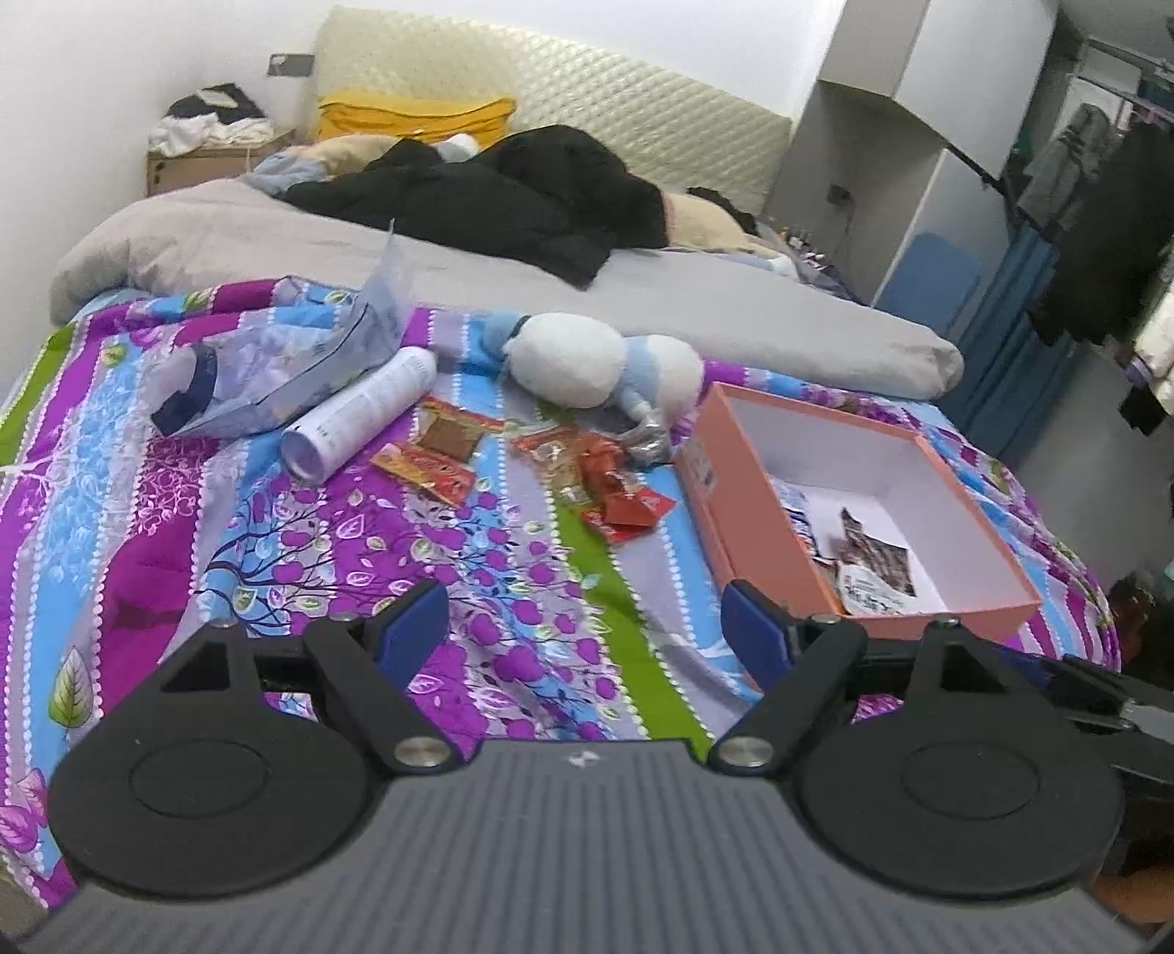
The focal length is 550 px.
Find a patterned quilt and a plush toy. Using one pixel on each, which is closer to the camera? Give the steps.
Patterned quilt: pixel (132, 534), depth ≈ 32.7 cm
Plush toy: pixel (569, 359), depth ≈ 59.0 cm
Depths: 32.7 < 59.0
Answer: patterned quilt
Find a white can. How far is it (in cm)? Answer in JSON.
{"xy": [328, 435], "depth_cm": 44.1}
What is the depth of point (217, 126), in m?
1.184
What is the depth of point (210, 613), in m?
0.278
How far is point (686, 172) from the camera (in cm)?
190.2
